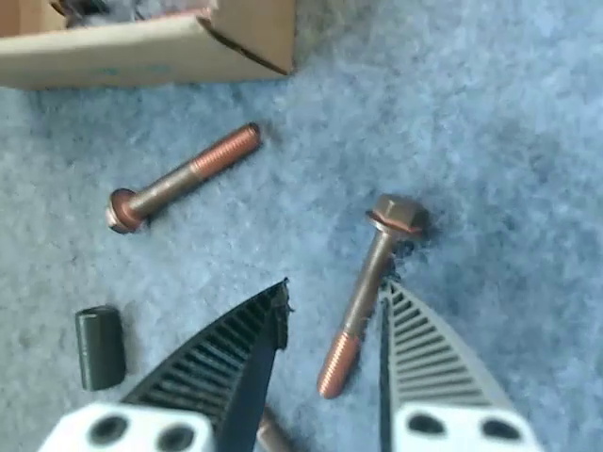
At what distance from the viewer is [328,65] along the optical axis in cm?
14.6

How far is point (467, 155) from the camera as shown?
0.130 m

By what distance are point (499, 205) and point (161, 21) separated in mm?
107

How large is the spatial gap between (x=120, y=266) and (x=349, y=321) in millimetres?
113

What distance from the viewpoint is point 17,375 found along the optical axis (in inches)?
9.31

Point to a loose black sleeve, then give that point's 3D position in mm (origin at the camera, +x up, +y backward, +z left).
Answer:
[100, 346], at (-53, -187, 88)

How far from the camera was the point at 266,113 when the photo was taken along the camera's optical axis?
0.515 feet

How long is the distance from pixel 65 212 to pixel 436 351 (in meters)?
0.186

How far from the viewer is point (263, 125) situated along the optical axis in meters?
0.158

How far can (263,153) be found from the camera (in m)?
0.159

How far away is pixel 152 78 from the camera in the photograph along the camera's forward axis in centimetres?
16.5

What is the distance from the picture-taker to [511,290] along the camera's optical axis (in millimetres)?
128

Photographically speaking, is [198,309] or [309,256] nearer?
[309,256]

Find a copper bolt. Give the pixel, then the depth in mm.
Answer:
[366, 286], 139 mm

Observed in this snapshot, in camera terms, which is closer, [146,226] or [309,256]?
[309,256]

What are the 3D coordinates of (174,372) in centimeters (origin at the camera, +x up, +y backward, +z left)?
(-3.1, -9.1, 2.7)

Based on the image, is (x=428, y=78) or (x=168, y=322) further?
(x=168, y=322)

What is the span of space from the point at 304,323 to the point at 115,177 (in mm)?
108

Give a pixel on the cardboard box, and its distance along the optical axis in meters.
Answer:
(141,52), 0.126 meters

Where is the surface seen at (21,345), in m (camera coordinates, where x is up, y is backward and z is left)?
(-0.065, -0.232, 0.153)
